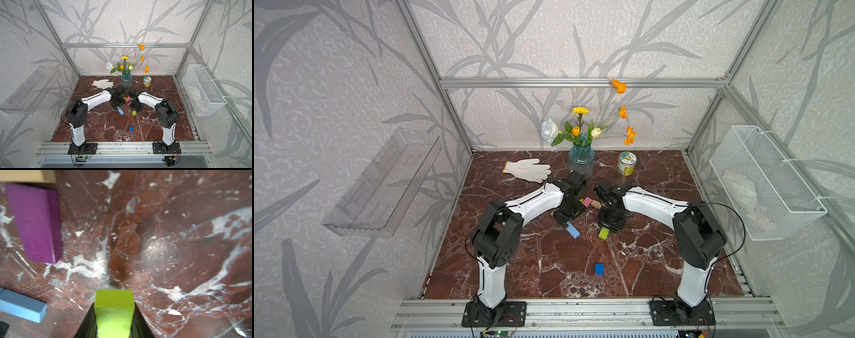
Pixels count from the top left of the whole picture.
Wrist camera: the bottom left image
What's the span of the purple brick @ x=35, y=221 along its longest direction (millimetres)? I'd put the purple brick @ x=35, y=221 at 60 millimetres.
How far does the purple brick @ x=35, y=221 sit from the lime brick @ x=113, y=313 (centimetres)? Best guess: 8.9 centimetres.
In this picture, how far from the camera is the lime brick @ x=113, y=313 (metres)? It's 0.074 metres away.
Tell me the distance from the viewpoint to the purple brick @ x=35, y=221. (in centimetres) Estimated at 7.8 centimetres.
